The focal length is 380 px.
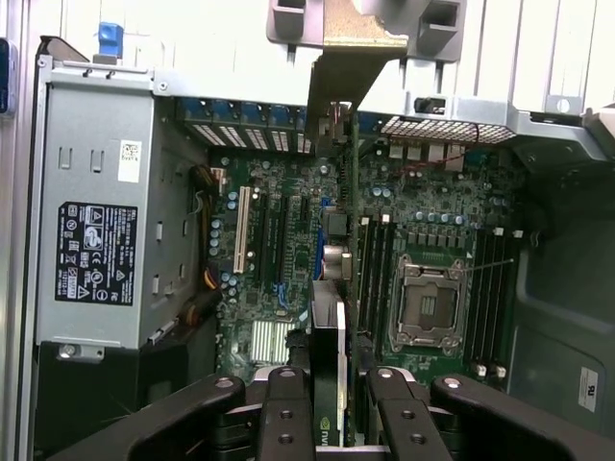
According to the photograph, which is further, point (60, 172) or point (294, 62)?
point (294, 62)

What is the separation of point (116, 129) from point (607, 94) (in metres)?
0.487

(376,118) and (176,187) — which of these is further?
(176,187)

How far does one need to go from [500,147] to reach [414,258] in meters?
0.134

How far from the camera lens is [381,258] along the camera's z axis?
0.388 meters

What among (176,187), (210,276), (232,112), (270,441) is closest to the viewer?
(270,441)

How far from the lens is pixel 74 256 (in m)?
0.239

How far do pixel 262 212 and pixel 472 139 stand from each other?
21.0 centimetres

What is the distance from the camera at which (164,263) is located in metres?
0.284

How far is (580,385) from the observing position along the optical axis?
11.74 inches

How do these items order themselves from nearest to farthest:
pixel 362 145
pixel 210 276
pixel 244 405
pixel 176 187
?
pixel 244 405 < pixel 176 187 < pixel 362 145 < pixel 210 276

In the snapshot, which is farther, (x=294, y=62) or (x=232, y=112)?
(x=294, y=62)

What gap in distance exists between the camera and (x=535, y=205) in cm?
37.3

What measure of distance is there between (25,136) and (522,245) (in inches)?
20.71

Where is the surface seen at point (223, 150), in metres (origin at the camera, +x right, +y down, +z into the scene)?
(-0.083, -0.086, 0.380)

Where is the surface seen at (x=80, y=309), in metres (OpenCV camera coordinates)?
(-0.145, 0.048, 0.241)

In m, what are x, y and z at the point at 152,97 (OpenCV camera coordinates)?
(-0.097, -0.087, 0.236)

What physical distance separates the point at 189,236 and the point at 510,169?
328 mm

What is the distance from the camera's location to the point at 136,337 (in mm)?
244

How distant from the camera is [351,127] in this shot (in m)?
0.128

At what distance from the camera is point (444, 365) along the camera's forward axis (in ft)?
1.301

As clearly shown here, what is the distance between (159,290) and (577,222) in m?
0.342

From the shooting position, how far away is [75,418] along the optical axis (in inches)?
9.63
